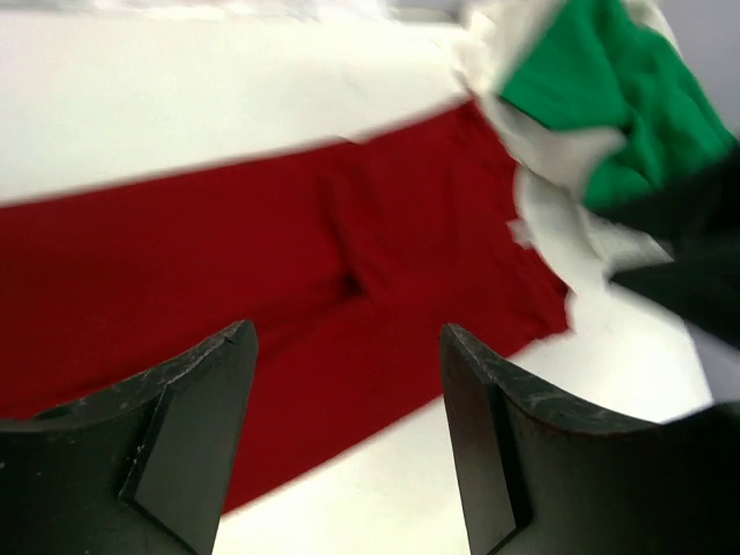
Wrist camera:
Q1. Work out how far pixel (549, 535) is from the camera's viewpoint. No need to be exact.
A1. 7 centimeters

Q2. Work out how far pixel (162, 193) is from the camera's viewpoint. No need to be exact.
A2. 31 centimeters

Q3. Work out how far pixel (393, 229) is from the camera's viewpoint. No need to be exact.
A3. 41 centimeters

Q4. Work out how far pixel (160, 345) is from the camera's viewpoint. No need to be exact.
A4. 29 centimeters

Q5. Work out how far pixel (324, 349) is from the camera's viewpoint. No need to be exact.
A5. 36 centimeters

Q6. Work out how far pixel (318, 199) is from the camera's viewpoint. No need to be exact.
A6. 38 centimeters

